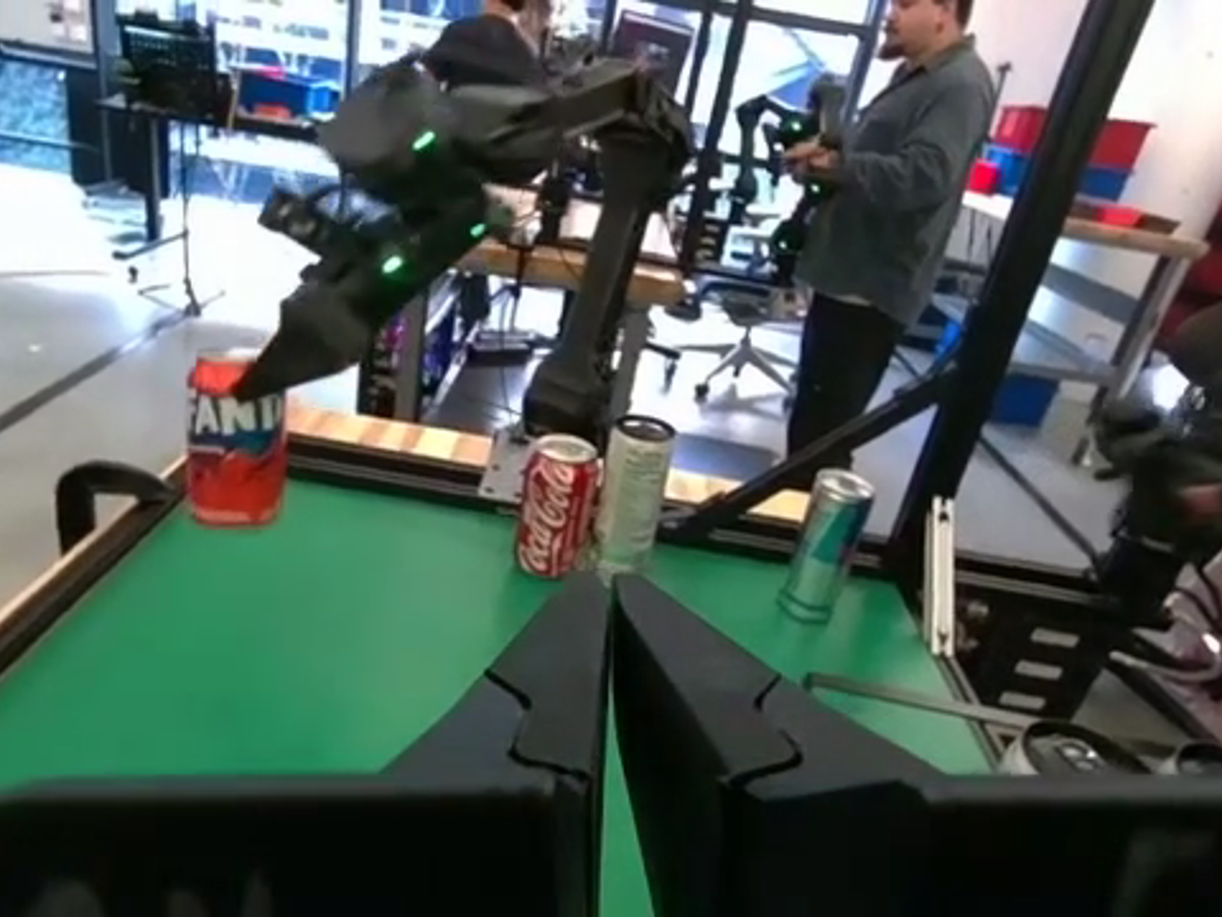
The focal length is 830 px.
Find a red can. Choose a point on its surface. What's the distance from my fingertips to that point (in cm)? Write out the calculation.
Where the fingertips would meet: at (605, 610), depth ~ 11.0 cm
Red can: at (558, 480), depth ~ 72.9 cm
Forward = object depth - fingertip depth = 72.9 - 11.0 = 61.9 cm
Right of the fingertips ~ 1.6 cm
Down from the fingertips ~ -0.7 cm
Straight-line distance = sqrt(forward**2 + right**2 + down**2) = sqrt(61.9**2 + 1.6**2 + (-0.7)**2) = 61.9 cm
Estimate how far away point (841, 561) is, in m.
0.735
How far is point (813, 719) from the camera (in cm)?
6.7
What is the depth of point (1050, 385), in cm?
372.7
